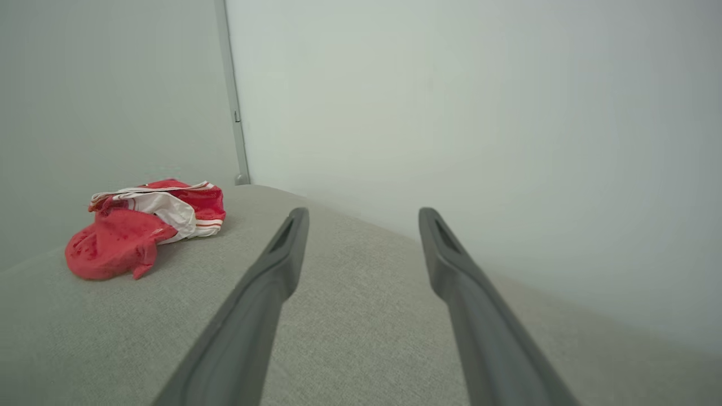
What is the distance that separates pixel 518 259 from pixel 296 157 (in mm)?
637

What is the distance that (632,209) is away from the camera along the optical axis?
42.3 cm

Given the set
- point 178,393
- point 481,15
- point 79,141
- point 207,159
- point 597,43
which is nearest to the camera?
point 178,393

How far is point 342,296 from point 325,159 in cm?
49.8

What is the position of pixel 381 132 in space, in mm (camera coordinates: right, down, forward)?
(52, -155, 642)

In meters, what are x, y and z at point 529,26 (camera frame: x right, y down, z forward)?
(0.274, -0.277, 0.430)

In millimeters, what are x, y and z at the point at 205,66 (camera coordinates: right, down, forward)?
(-454, -391, 800)

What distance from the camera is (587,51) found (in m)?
0.398

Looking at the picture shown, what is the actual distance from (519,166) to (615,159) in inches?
5.42

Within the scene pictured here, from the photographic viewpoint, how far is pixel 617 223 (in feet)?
1.442

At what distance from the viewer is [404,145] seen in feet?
2.033

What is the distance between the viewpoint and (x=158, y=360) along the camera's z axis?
256 millimetres

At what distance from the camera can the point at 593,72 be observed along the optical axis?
0.401 metres

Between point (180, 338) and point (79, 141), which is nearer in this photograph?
point (180, 338)

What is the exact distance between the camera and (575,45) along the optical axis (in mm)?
405

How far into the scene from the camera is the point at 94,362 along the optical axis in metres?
0.252

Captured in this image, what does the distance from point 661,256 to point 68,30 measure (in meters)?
1.210

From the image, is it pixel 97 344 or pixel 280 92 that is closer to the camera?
pixel 97 344

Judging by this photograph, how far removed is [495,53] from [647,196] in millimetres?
332

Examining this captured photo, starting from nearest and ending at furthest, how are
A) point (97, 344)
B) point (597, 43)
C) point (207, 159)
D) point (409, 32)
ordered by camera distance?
point (97, 344), point (597, 43), point (409, 32), point (207, 159)

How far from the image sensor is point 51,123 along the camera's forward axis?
1.880 feet

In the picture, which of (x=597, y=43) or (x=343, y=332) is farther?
(x=597, y=43)

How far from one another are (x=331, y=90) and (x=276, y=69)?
20.6 centimetres
